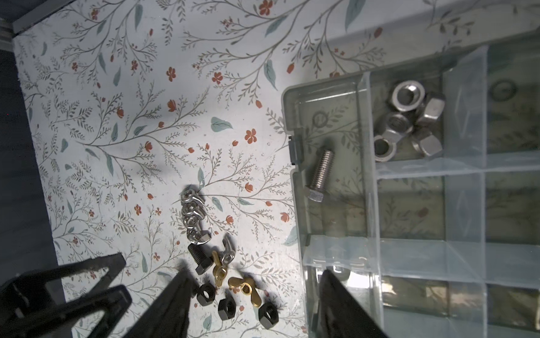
Of the spot at x=45, y=149 and the spot at x=300, y=239, the camera is closer to the spot at x=300, y=239.
The spot at x=310, y=328 is at a depth of 21.2 cm.
Judging by eye, the spot at x=311, y=291 is 21.1 cm from the camera.
In this image, the depth of the spot at x=156, y=70 is roughly 27.9 cm.
The camera sees the spot at x=417, y=250 at a depth of 19.5 cm.
The spot at x=327, y=111 has a depth from the camera of 22.0 cm.
The spot at x=311, y=291 and the spot at x=300, y=239 are 5.2 cm apart.
